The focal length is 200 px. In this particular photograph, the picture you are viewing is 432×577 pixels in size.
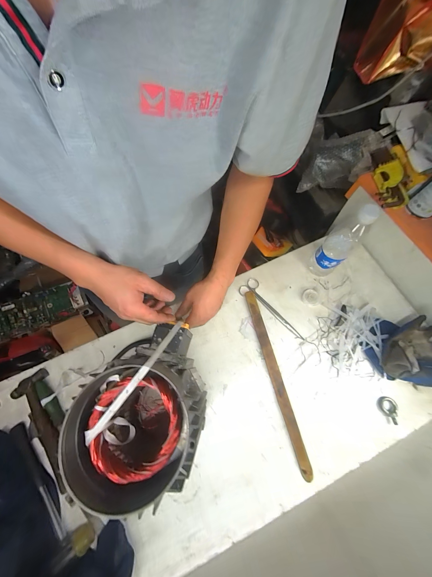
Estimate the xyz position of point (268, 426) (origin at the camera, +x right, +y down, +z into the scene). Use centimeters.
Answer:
(11.2, 29.3, 43.3)

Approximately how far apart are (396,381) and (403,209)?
0.393 metres

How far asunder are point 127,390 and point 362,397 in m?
0.484

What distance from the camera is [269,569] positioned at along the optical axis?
43.1 centimetres

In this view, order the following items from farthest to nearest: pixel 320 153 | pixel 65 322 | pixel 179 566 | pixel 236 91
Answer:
pixel 65 322, pixel 320 153, pixel 179 566, pixel 236 91

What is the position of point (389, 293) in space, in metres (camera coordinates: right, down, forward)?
(0.447, 0.012, 0.526)

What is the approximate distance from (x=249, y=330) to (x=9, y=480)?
0.554 m

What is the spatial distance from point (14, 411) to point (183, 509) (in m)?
0.418

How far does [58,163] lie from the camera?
0.193 m

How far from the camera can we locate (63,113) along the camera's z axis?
16.7 cm

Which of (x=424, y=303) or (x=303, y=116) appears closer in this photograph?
(x=303, y=116)

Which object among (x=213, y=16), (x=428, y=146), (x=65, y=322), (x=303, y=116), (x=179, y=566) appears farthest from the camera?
(x=65, y=322)

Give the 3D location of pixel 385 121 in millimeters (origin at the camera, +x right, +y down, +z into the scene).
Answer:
(436, -429, 527)

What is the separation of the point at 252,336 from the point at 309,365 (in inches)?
5.62

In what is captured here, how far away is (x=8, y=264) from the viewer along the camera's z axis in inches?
48.86

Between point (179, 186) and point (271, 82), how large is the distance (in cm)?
14.5

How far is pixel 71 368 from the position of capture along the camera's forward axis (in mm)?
477

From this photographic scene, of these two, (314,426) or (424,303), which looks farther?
(424,303)

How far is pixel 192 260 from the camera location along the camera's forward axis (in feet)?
1.850

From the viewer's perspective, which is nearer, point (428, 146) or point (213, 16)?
point (213, 16)

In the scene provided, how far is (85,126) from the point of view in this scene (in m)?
0.181

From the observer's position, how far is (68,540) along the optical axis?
1.208 feet

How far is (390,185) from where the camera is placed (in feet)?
1.619
